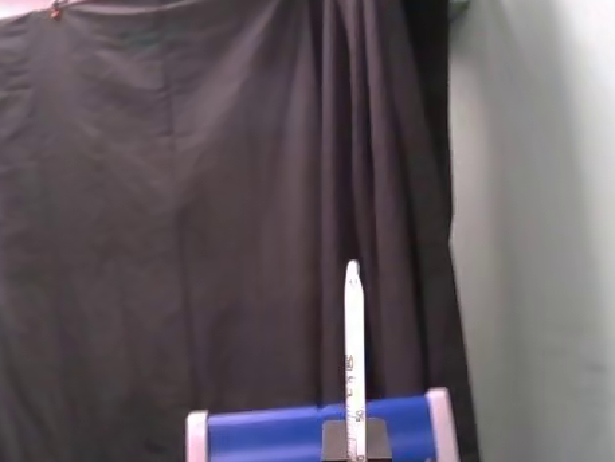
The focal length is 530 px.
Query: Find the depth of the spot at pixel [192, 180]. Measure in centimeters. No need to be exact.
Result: 132 centimeters
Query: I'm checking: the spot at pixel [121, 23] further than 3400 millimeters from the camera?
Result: no
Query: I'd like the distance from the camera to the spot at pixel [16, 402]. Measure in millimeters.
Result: 1377 millimeters
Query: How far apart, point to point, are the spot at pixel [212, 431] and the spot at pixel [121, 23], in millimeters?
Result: 1170 millimeters
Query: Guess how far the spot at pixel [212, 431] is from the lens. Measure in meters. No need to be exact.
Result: 0.58 meters
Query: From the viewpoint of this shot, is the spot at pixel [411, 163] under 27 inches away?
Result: no
